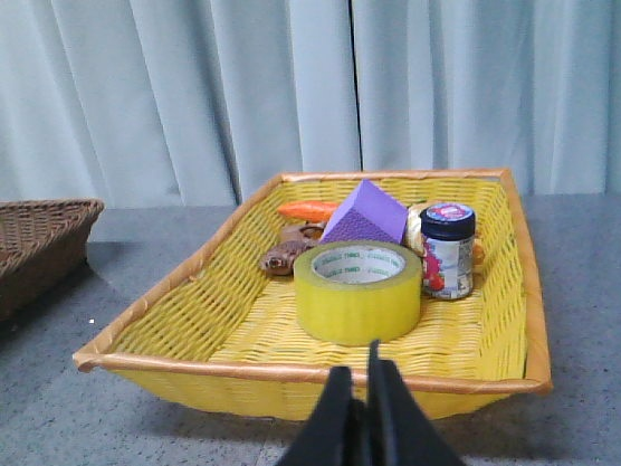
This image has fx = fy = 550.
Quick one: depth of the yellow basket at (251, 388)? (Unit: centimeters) Roughly 34.3 cm from the viewpoint.
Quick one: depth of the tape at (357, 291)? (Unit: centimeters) Roughly 42.9 cm from the viewpoint.
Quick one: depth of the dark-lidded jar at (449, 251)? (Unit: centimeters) Roughly 48.2 cm from the viewpoint.
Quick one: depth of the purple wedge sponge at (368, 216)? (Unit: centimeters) Roughly 52.6 cm from the viewpoint.
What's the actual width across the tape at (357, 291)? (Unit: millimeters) It's about 105 mm across.
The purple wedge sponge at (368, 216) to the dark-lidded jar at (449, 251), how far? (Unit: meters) Roughly 0.090 m in a straight line.
